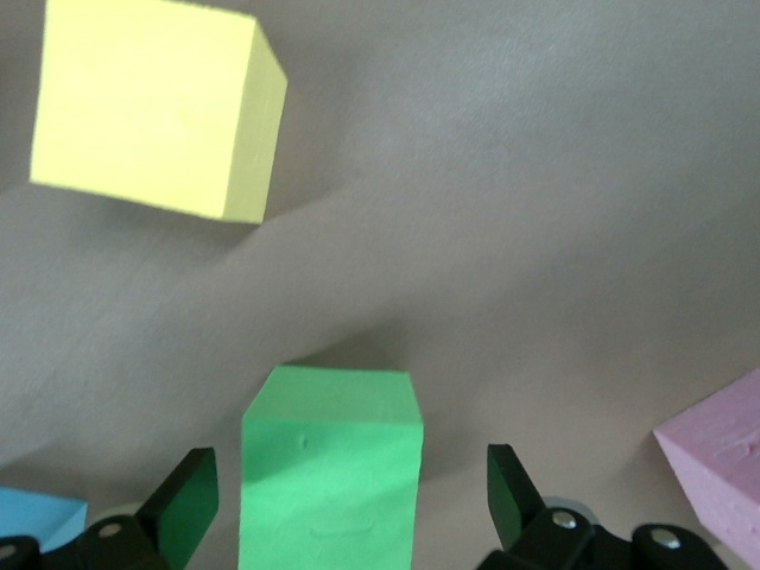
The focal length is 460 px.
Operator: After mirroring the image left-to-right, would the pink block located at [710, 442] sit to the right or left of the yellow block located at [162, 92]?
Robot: left
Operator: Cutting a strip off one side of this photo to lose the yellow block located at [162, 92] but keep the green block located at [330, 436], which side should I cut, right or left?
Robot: left
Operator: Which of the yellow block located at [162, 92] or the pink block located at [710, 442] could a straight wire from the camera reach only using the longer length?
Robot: the pink block
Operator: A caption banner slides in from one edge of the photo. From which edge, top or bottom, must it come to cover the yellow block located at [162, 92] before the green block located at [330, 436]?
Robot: top
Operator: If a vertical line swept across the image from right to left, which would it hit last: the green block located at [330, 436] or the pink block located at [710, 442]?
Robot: the green block
